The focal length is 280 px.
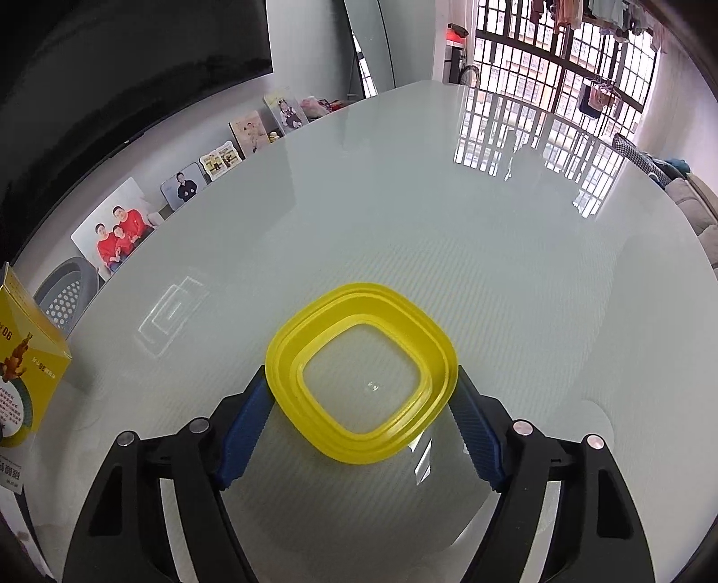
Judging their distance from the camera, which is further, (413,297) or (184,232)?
(184,232)

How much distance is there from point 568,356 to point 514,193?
0.531ft

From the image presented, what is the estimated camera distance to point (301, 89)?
44.74 inches

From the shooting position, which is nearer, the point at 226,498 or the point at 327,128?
the point at 226,498

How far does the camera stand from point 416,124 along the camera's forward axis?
303mm

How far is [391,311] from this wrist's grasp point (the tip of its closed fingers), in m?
0.036

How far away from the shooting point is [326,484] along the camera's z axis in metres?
0.096

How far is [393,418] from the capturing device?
0.109 metres

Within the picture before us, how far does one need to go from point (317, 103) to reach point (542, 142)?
1.242m

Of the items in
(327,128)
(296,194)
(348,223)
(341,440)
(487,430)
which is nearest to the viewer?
(487,430)

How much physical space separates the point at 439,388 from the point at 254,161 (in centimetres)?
27.5

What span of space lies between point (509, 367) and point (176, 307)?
0.641 ft

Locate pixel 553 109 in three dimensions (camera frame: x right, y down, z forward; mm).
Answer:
(2321, -2361, 2046)

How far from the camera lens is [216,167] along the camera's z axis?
87.4 cm

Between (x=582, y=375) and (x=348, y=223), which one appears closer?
(x=582, y=375)

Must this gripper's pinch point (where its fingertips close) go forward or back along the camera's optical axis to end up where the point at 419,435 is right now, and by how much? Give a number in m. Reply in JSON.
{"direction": "back", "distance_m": 0.022}

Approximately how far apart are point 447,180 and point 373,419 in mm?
204

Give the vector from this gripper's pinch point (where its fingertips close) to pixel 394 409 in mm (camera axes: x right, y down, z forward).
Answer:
(14, 9, -15)

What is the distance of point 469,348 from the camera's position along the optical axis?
0.427 feet

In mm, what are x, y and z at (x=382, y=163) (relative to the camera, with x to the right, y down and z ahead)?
(20, -132, 233)

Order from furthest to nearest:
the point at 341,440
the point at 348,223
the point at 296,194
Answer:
the point at 296,194 → the point at 348,223 → the point at 341,440

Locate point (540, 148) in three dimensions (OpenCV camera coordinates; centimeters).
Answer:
(27.3, -23.9, 30.1)

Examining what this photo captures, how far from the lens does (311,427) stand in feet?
0.329

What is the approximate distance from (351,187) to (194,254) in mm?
132

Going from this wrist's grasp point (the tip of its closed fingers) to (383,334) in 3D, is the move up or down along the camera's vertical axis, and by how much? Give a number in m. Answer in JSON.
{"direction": "up", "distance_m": 0.023}

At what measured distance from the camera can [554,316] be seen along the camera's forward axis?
0.457 ft

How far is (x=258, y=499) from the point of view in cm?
9.0
